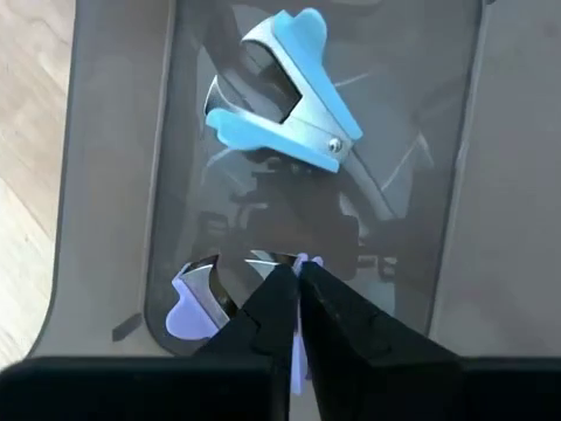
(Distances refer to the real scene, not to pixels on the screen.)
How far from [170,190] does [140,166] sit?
0.017 metres

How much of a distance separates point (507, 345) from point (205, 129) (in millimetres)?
152

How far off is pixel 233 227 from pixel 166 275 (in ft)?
0.121

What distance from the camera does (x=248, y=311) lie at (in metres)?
0.073

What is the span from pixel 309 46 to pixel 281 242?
7.7 cm

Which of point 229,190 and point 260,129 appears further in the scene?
point 229,190

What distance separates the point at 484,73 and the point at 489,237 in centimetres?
6.5

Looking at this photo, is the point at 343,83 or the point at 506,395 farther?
the point at 343,83

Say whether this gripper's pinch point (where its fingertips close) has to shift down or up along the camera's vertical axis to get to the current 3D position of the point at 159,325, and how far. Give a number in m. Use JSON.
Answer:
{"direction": "down", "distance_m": 0.032}

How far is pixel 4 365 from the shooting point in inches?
6.67

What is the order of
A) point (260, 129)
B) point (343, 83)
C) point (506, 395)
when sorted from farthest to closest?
point (343, 83) > point (260, 129) > point (506, 395)

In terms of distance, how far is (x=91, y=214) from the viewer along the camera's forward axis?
16.4 centimetres

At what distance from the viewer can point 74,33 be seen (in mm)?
161

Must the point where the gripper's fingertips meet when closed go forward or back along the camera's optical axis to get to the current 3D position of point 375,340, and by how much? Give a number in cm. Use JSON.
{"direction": "back", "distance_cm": 4.7}

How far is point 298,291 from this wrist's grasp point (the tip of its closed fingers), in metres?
0.019

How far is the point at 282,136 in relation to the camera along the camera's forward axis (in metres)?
0.138

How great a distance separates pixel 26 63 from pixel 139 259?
0.102m

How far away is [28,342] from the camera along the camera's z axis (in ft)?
0.552

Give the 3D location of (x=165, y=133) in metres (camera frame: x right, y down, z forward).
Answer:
(-0.050, -0.033, 0.160)

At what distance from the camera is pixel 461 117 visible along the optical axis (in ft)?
0.506

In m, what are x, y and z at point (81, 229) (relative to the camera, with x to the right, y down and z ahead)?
(-0.090, 0.009, 0.165)

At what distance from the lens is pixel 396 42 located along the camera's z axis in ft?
0.506

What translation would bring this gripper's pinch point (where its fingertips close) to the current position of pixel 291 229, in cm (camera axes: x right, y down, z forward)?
(0.1, -1.1, 5.1)

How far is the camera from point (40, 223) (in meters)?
0.165

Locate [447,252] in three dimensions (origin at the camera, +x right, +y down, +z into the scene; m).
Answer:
(0.067, 0.017, 0.157)

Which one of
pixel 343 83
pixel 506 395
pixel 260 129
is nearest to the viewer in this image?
pixel 506 395
